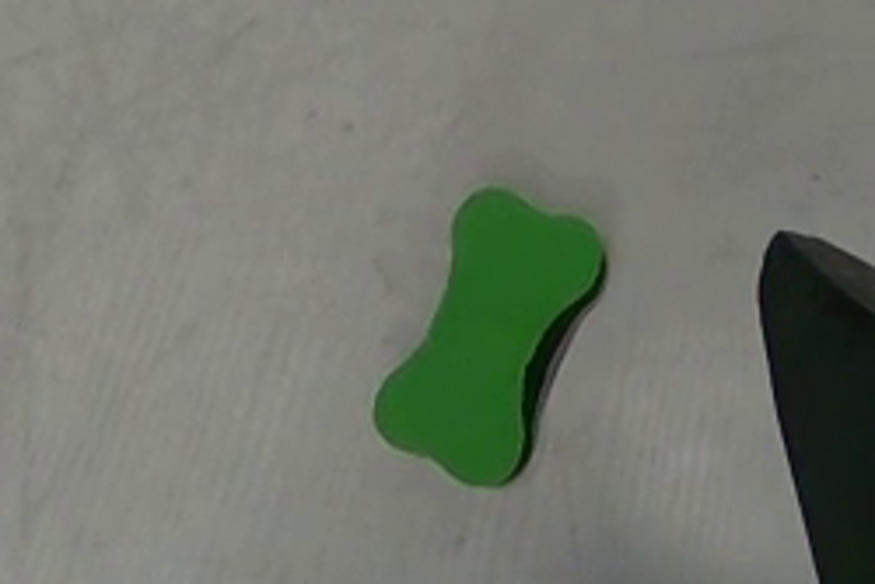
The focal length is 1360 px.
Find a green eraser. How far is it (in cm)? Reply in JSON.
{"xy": [460, 407], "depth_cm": 33.8}
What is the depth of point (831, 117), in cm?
34.9
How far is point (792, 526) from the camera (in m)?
0.323
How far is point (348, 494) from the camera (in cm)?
35.8
